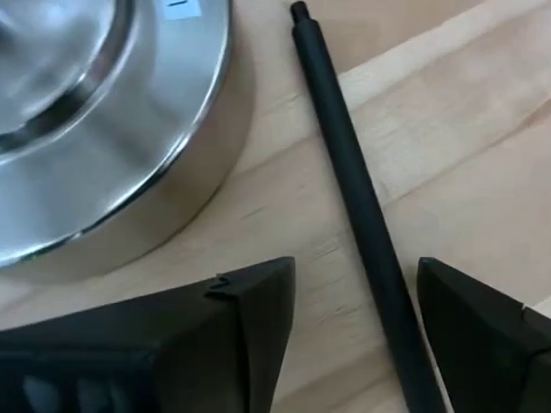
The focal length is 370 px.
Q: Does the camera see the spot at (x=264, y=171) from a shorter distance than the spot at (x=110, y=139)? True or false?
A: False
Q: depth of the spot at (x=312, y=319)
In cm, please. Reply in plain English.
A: About 10.5 cm.
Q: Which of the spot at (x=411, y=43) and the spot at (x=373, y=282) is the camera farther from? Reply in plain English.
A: I'd go with the spot at (x=411, y=43).
